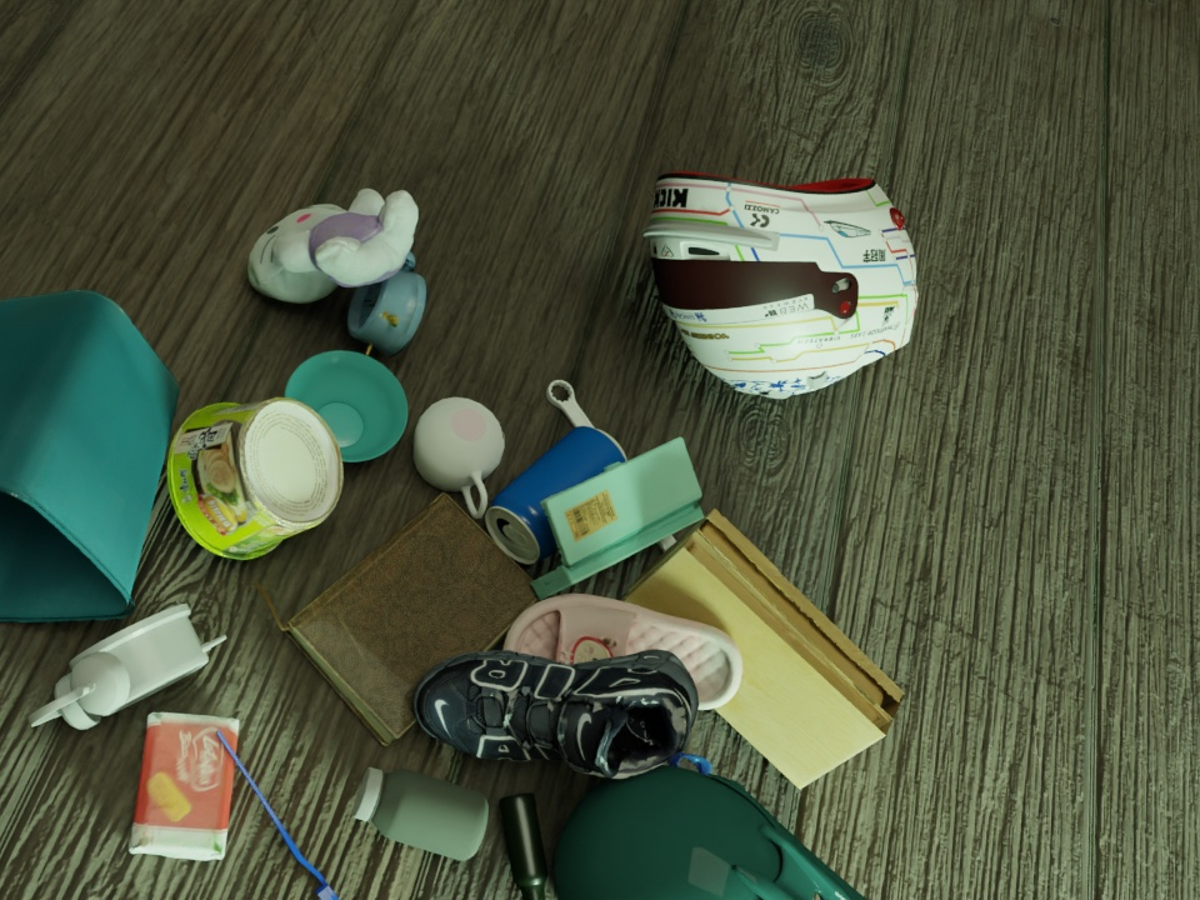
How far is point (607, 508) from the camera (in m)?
1.075
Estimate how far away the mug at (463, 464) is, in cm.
113.4
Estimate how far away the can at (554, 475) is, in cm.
114.7
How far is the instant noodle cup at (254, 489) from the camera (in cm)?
102.8
